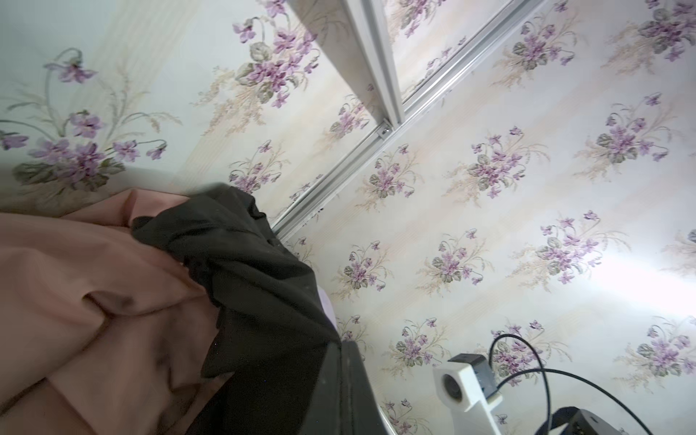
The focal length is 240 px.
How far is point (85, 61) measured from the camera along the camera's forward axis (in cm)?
17.4

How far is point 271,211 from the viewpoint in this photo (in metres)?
0.571

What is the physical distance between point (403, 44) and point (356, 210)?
33.8 cm

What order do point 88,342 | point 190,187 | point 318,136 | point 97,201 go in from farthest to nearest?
point 318,136 > point 190,187 > point 97,201 > point 88,342

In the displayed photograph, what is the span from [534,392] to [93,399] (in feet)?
2.351

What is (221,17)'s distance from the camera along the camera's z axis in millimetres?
209

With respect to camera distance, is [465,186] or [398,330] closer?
[465,186]

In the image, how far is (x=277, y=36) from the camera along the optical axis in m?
0.254

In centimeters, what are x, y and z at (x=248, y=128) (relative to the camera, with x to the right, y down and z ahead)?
(-12.8, -10.8, 32.7)

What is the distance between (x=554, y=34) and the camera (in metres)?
0.484

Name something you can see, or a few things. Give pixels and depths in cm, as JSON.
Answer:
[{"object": "pink garment", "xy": [95, 281], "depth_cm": 20.9}]

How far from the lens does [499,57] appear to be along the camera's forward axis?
0.512 meters

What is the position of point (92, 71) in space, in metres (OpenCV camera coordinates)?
(-0.186, -0.099, 0.180)

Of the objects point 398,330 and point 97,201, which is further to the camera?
point 398,330

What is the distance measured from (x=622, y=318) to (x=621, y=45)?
1.590 ft

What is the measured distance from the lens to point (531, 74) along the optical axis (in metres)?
0.498

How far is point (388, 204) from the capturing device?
0.592 metres

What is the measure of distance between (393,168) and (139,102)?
1.557ft
